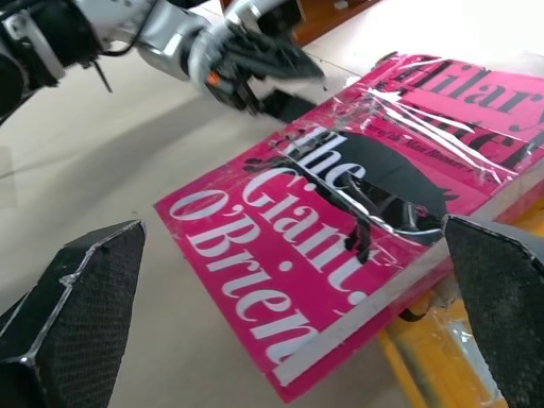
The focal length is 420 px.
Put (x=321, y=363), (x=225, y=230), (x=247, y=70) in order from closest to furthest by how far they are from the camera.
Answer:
1. (x=321, y=363)
2. (x=225, y=230)
3. (x=247, y=70)

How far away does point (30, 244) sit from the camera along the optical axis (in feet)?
1.11

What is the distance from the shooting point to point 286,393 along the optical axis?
0.552 ft

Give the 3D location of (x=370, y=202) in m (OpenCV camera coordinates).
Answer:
(0.050, -0.001, 0.218)

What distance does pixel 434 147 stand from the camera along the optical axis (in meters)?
0.23

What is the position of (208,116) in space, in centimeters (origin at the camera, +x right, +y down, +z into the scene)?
(-6.1, -8.4, 39.8)

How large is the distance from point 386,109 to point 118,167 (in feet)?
0.80

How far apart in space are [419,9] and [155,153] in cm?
33.0

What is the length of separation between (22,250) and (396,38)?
402mm

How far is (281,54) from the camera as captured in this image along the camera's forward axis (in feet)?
0.99

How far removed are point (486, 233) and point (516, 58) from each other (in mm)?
331

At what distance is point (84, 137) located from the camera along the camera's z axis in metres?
0.44

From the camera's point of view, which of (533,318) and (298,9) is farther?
(298,9)

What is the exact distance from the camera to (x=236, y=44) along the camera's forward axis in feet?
1.07

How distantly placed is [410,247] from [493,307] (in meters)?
0.11

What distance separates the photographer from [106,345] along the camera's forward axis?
76mm

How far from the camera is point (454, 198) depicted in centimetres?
20.6

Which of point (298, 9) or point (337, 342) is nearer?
point (337, 342)

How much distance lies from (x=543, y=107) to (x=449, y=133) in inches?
1.92

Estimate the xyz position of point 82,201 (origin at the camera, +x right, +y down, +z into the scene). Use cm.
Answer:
(-16.7, -0.2, 36.1)

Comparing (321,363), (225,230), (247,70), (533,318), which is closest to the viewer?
(533,318)

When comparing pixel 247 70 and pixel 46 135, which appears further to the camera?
pixel 46 135

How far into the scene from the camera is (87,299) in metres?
0.07
